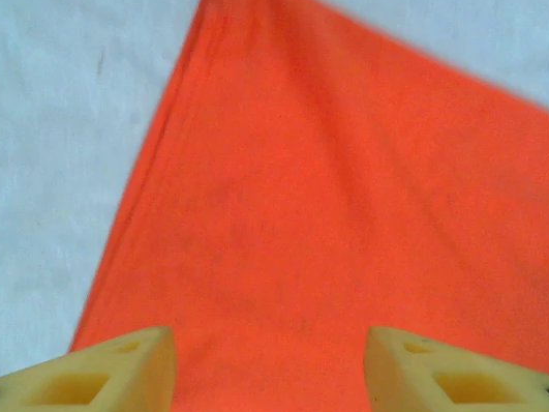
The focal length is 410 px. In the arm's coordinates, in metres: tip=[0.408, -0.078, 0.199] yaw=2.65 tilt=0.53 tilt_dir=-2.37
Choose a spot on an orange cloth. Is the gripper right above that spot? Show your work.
Orange cloth: at (331, 185)
Spot straight below the gripper: (221, 262)
Gap right in the image ≈ 0.075 m
Gap up in the image ≈ 0.050 m
Image right, in the arm's axes = (cos(yaw), sin(yaw)) = (cos(2.65), sin(2.65)) = (-0.882, 0.472)
Image up, in the arm's axes = (-sin(yaw), cos(yaw)) = (-0.472, -0.882)
Move = gap right × image right + gap up × image up = 0.075 × (-0.882, 0.472) + 0.050 × (-0.472, -0.882) = (-0.090, -0.009) m
Goal = tip + move = (0.408, -0.078) + (-0.090, -0.009) = (0.318, -0.087) m
Distance to move = √((-0.090)² + (-0.009)²) = 0.090 m
Lined up (within 0.02 m)? 0.090 ≥ 0.02, so no
